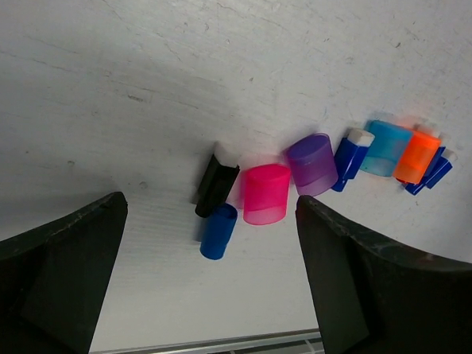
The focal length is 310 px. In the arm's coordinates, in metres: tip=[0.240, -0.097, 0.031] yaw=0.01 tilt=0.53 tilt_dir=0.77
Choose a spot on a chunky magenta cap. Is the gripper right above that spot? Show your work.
Chunky magenta cap: at (265, 194)
Spot straight below the gripper: (200, 187)
Offset right in the image ≈ 0.034 m
Offset up in the image ≈ -0.008 m
Image right, in the arm's axes = (cos(yaw), sin(yaw)) = (cos(0.01), sin(0.01)) = (1.000, 0.010)
Image up, in the arm's axes = (-sin(yaw), cos(yaw)) = (-0.010, 1.000)
Move = offset right × image right + offset up × image up = 0.034 × (1.000, 0.010) + (-0.008) × (-0.010, 1.000) = (0.034, -0.008) m
New position = tip + move = (0.240, -0.097) + (0.034, -0.008) = (0.274, -0.105) m
Length of the move = √(0.034² + (-0.008)²) = 0.035 m
Lined up (within 0.02 m)? 0.035 ≥ 0.02, so no
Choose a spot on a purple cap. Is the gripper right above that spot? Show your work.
Purple cap: at (314, 164)
Spot straight below the gripper: (200, 187)
Offset right in the image ≈ 0.062 m
Offset up in the image ≈ 0.005 m
Image right, in the arm's axes = (cos(yaw), sin(yaw)) = (cos(0.01), sin(0.01)) = (1.000, 0.010)
Image up, in the arm's axes = (-sin(yaw), cos(yaw)) = (-0.010, 1.000)
Move = offset right × image right + offset up × image up = 0.062 × (1.000, 0.010) + 0.005 × (-0.010, 1.000) = (0.062, 0.006) m
New position = tip + move = (0.240, -0.097) + (0.062, 0.006) = (0.302, -0.091) m
Length of the move = √(0.062² + 0.006²) = 0.062 m
Lined up (within 0.02 m)? 0.062 ≥ 0.02, so no
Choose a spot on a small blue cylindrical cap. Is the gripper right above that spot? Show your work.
Small blue cylindrical cap: at (217, 230)
Spot straight below the gripper: (200, 187)
Offset right in the image ≈ 0.007 m
Offset up in the image ≈ -0.027 m
Image right, in the arm's axes = (cos(yaw), sin(yaw)) = (cos(0.01), sin(0.01)) = (1.000, 0.010)
Image up, in the arm's axes = (-sin(yaw), cos(yaw)) = (-0.010, 1.000)
Move = offset right × image right + offset up × image up = 0.007 × (1.000, 0.010) + (-0.027) × (-0.010, 1.000) = (0.007, -0.027) m
New position = tip + move = (0.240, -0.097) + (0.007, -0.027) = (0.247, -0.124) m
Length of the move = √(0.007² + (-0.027)²) = 0.028 m
Lined up (within 0.02 m)? 0.028 ≥ 0.02, so no
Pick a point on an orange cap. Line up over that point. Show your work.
Orange cap: at (417, 155)
Spot straight below the gripper: (200, 187)
Offset right in the image ≈ 0.138 m
Offset up in the image ≈ -0.002 m
Image right, in the arm's axes = (cos(yaw), sin(yaw)) = (cos(0.01), sin(0.01)) = (1.000, 0.010)
Image up, in the arm's axes = (-sin(yaw), cos(yaw)) = (-0.010, 1.000)
Move = offset right × image right + offset up × image up = 0.138 × (1.000, 0.010) + (-0.002) × (-0.010, 1.000) = (0.138, -0.001) m
New position = tip + move = (0.240, -0.097) + (0.138, -0.001) = (0.378, -0.098) m
Length of the move = √(0.138² + (-0.001)²) = 0.138 m
Already lined up (within 0.02 m)? 0.138 ≥ 0.02, so no
